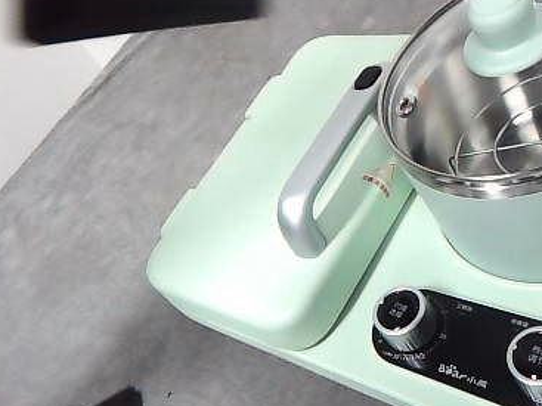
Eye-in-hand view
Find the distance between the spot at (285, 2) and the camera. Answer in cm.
about 83.5 centimeters
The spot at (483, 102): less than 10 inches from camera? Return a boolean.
false
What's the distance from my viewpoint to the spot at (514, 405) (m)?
about 0.317 meters
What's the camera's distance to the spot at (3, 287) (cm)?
about 76.5 centimeters
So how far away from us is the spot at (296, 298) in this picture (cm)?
about 40.0 centimeters
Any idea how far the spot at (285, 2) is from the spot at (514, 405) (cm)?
about 63.1 centimeters
